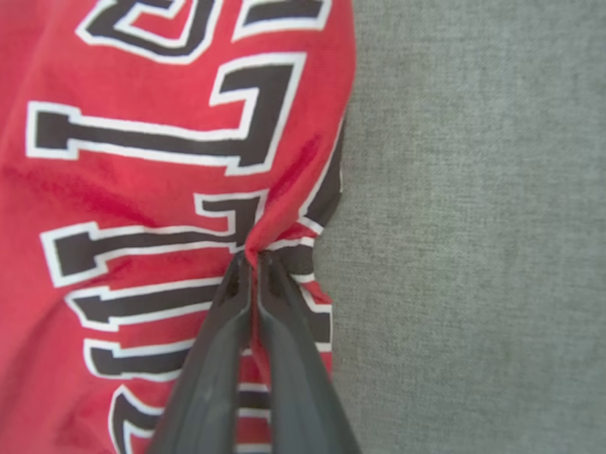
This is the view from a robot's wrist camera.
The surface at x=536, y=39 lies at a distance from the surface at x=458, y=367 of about 9.8cm.
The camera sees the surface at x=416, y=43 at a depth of 9.8cm.
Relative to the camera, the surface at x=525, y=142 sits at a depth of 9.4cm.
